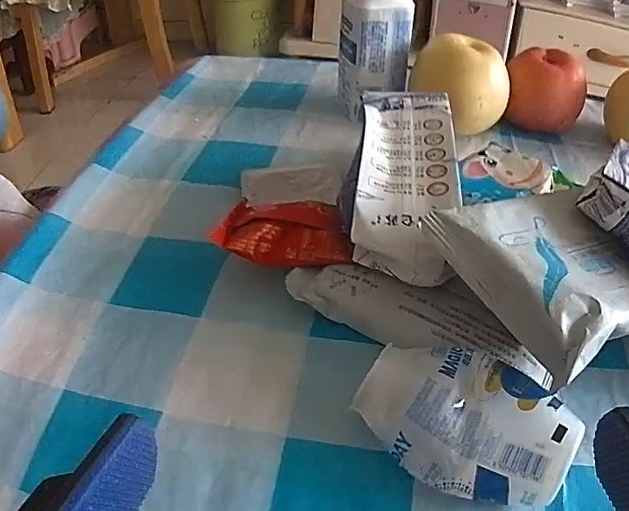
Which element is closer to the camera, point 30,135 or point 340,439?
point 340,439

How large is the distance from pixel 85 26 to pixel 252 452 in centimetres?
187.4

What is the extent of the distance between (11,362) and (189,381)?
102 mm

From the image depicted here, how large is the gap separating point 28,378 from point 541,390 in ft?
0.790

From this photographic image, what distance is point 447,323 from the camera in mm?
237

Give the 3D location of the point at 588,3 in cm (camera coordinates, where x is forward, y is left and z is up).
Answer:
(122.0, -73.0, 70.5)

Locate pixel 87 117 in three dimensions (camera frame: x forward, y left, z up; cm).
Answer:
(141.2, 65.7, 39.2)

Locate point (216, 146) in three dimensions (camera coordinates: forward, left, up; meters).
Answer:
(0.393, 0.074, 0.081)

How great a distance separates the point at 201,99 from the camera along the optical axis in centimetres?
45.4

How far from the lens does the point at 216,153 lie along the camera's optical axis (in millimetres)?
389

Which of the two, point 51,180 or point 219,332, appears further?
point 51,180

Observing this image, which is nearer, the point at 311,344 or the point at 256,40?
the point at 311,344

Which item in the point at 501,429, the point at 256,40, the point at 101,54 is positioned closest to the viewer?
the point at 501,429

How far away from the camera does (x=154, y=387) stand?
23.9 cm

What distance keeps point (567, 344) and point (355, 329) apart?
4.17 inches

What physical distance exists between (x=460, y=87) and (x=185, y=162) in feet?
0.675

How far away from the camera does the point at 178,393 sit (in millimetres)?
237

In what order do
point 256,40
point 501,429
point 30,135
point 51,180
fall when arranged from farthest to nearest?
1. point 256,40
2. point 30,135
3. point 51,180
4. point 501,429

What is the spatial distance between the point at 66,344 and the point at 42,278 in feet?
0.182

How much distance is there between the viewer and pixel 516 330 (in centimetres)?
20.3

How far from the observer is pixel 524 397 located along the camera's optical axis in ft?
0.639

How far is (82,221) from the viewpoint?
12.94 inches

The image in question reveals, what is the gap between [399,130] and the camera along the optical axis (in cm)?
30.3
